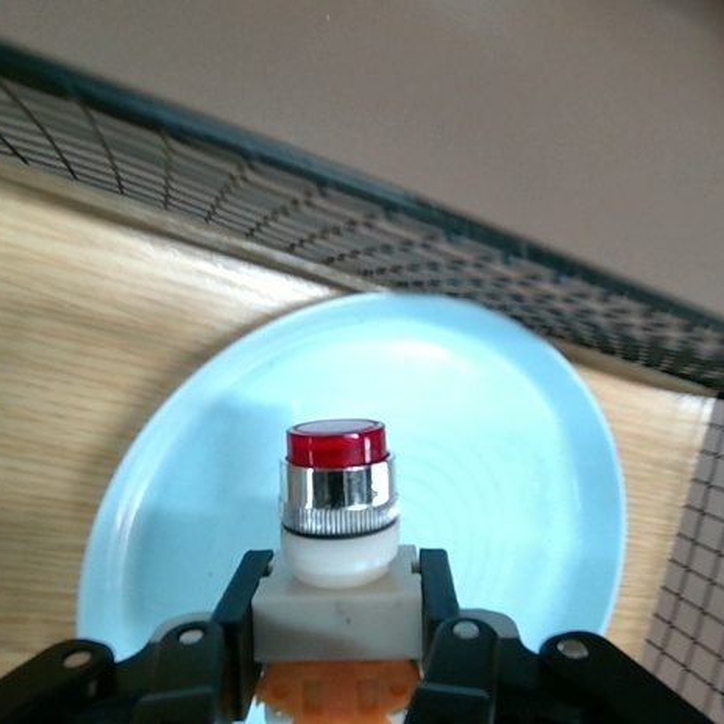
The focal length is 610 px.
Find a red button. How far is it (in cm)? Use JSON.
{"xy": [325, 443], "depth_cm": 13.3}
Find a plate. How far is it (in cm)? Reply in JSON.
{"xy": [509, 475], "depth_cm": 24.3}
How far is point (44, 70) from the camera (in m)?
0.10
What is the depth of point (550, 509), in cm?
25.1
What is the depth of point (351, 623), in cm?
12.9
